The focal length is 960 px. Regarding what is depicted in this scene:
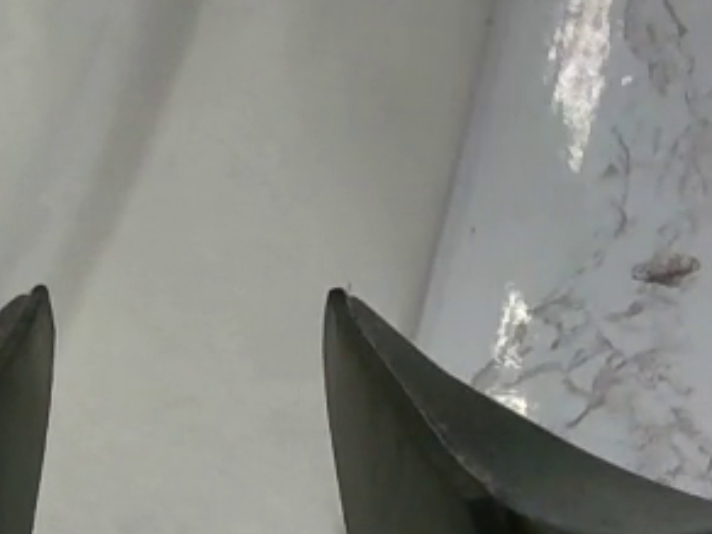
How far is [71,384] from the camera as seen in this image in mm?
254

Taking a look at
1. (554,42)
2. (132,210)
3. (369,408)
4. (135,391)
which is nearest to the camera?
(369,408)

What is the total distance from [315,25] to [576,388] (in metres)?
0.105

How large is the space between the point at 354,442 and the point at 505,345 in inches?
4.58

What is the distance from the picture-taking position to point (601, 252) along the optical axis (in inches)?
8.77

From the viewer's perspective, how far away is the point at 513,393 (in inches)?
9.44

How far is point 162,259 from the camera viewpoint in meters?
0.235

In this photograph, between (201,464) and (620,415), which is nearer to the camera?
(620,415)

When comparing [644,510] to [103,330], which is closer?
[644,510]

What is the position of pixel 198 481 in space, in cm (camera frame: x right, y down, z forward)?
(-4.3, 5.8, 26.2)

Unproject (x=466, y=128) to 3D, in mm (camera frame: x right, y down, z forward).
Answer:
(24, -31, 213)

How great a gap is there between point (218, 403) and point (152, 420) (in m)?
0.020

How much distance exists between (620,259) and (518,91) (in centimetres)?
4.5

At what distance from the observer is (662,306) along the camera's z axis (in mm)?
227

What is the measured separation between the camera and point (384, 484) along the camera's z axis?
106 millimetres

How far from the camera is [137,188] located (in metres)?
0.228

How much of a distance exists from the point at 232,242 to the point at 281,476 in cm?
6.8

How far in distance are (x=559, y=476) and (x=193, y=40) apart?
15.3cm

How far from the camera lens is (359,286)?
0.232 m

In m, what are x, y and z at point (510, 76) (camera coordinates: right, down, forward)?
(0.032, -0.041, 0.208)

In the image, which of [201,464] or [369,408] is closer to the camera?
[369,408]

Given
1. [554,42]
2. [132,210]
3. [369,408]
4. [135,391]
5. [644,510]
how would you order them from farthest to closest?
[135,391], [132,210], [554,42], [369,408], [644,510]

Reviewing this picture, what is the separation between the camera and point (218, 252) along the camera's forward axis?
0.233m
